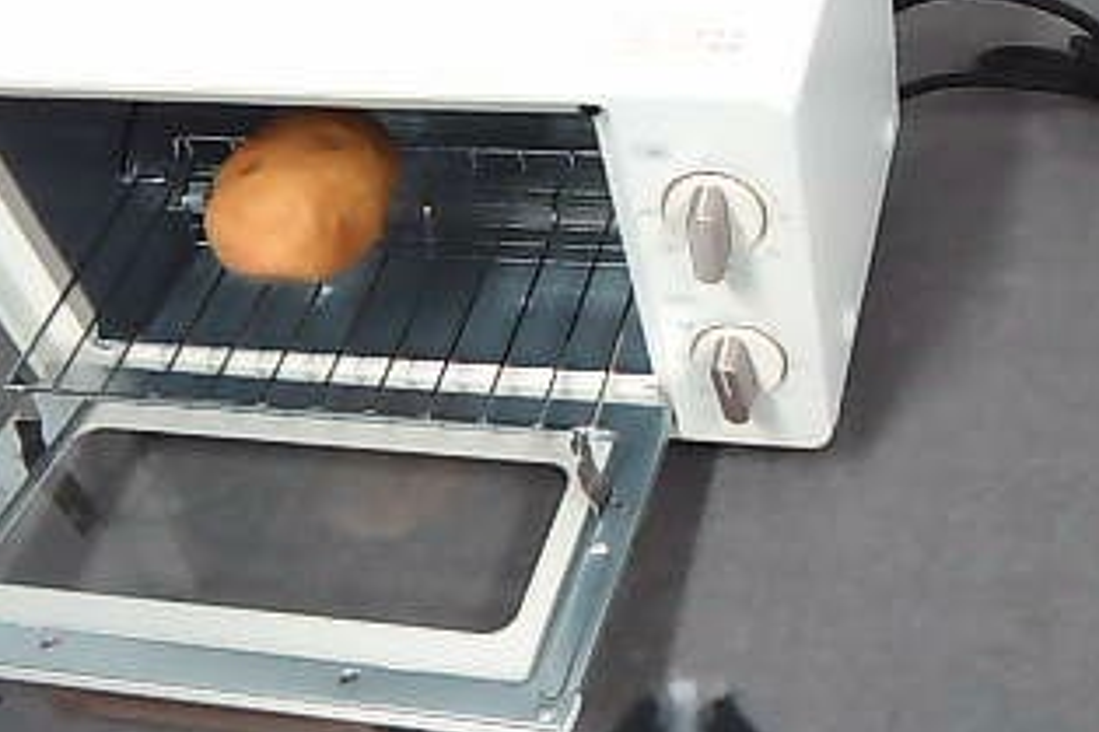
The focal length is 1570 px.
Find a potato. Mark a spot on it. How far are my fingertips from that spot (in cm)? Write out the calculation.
Where the fingertips would meet: pixel (694, 730), depth: about 13.4 cm
Potato: pixel (302, 197), depth: about 60.3 cm
Forward = object depth - fingertip depth = 60.3 - 13.4 = 46.9 cm
Right of the fingertips: about -15.0 cm
Down from the fingertips: about -11.3 cm
Straight-line distance = sqrt(forward^2 + right^2 + down^2) = sqrt(46.9^2 + (-15.0)^2 + (-11.3)^2) = 50.5 cm
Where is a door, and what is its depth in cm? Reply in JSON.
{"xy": [267, 562], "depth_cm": 66.5}
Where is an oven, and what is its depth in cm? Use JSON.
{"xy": [428, 64], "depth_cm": 53.0}
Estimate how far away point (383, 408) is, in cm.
66.2
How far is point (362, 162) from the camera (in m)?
0.62
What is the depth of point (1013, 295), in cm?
71.3
